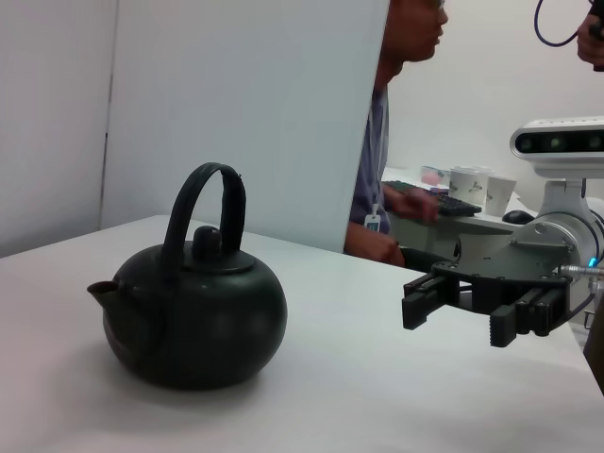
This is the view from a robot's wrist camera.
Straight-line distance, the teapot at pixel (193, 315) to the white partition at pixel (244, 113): 20.7 in.
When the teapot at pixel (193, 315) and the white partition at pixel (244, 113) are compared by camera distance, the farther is the white partition.
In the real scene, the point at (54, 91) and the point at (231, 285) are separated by 18.3 in, point to point.
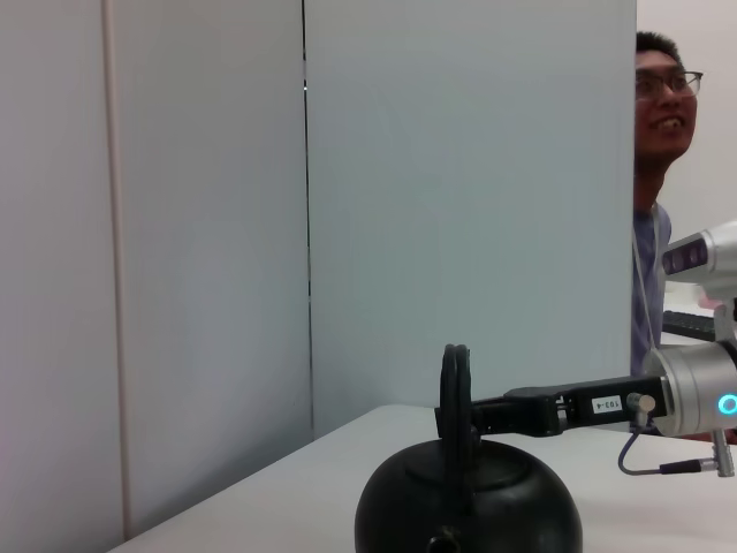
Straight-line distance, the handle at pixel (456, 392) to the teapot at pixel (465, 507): 2.3 in.
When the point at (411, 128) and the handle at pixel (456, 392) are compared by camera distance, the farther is the point at (411, 128).
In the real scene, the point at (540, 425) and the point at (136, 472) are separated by 12.8 in, point to point.
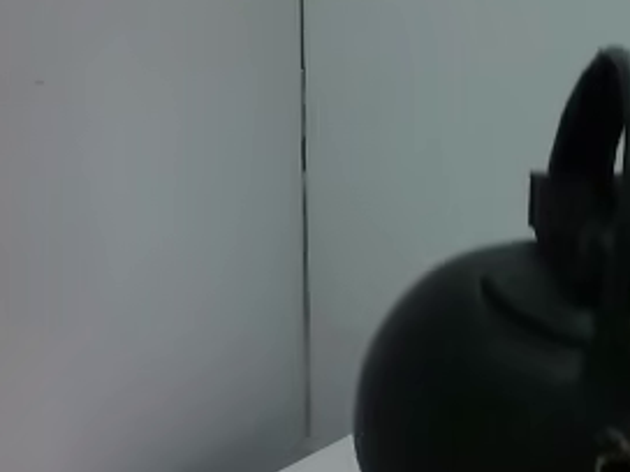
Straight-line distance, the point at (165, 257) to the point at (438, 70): 9.0 in.
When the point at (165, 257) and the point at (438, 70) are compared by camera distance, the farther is the point at (438, 70).
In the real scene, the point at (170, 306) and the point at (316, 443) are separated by 9.2 in, point to point.
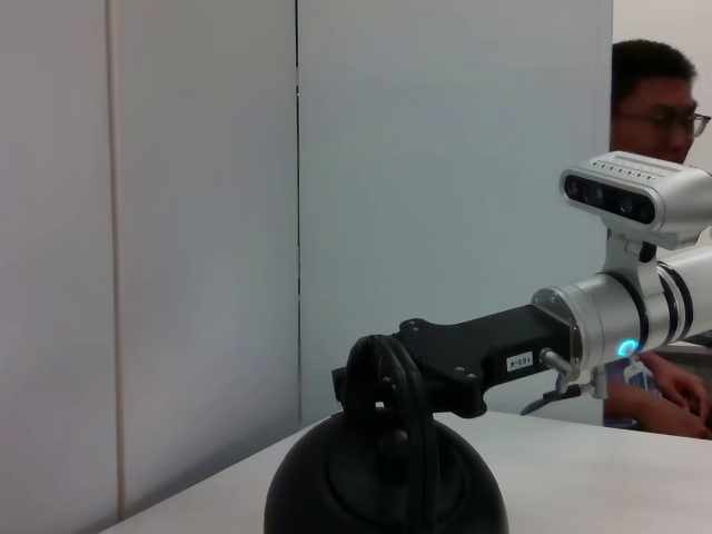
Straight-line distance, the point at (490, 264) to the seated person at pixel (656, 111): 13.9 in.
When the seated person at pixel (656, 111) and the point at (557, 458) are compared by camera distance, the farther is the seated person at pixel (656, 111).
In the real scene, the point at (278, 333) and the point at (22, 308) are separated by 16.1 in, point to point.
